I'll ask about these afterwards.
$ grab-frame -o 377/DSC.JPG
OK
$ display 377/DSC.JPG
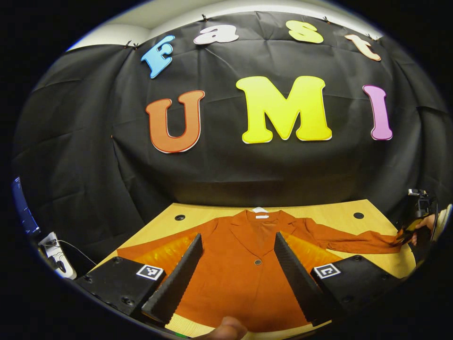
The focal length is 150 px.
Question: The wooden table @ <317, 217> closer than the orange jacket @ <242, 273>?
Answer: No

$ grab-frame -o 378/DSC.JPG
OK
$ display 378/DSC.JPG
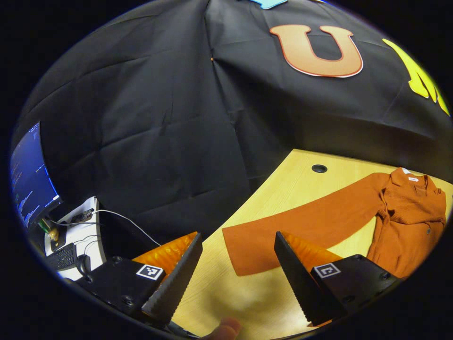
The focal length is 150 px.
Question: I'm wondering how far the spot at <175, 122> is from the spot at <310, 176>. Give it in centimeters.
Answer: The spot at <310, 176> and the spot at <175, 122> are 49 cm apart.

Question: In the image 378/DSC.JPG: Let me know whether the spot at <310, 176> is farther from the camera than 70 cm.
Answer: No

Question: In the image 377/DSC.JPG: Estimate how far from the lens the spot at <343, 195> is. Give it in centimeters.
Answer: Seen from the camera, the spot at <343, 195> lies at a depth of 52 cm.

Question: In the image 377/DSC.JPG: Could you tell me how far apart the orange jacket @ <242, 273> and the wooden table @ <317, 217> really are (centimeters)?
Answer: The distance separating the orange jacket @ <242, 273> and the wooden table @ <317, 217> is roughly 38 cm.

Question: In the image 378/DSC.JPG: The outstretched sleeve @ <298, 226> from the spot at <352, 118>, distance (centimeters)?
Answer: The 3D distance between the outstretched sleeve @ <298, 226> and the spot at <352, 118> comes to 41 cm.

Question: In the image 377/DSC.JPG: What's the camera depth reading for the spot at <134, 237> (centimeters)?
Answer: Measured from the camera, the spot at <134, 237> is 50 cm away.

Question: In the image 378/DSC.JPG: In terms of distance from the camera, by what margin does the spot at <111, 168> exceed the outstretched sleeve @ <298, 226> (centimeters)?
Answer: Taking the outstretched sleeve @ <298, 226> as the reference, the spot at <111, 168> is farther away by 23 cm.

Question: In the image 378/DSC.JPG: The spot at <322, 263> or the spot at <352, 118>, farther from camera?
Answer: Between the spot at <322, 263> and the spot at <352, 118>, the greater distance from the camera belongs to the spot at <352, 118>.

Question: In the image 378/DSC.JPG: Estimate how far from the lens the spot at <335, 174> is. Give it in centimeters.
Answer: The spot at <335, 174> sits 36 cm from the camera.

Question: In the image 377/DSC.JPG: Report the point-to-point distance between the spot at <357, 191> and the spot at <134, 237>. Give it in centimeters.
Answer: Measured in 3D, the distance from the spot at <357, 191> to the spot at <134, 237> is 100 cm.

